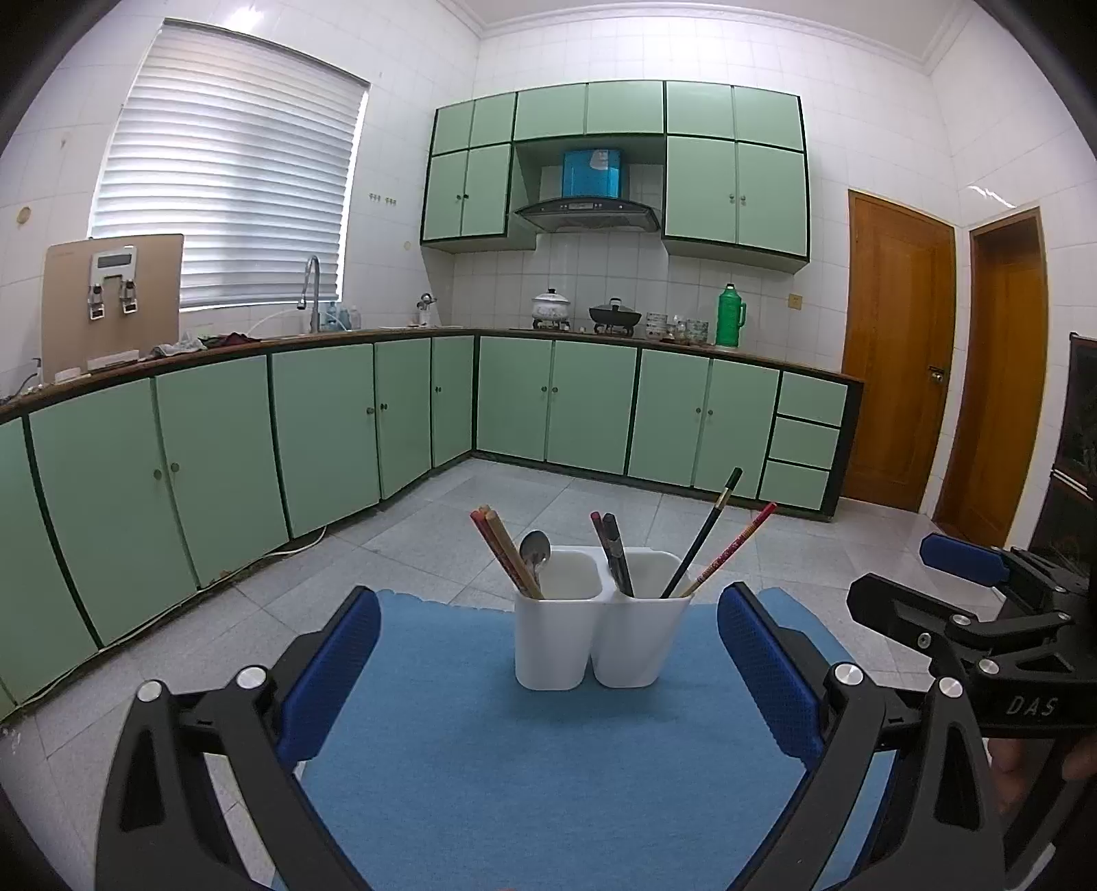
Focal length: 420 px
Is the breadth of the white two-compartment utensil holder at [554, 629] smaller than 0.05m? no
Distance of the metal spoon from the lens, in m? 0.360m
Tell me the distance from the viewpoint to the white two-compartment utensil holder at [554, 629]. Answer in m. 0.319m
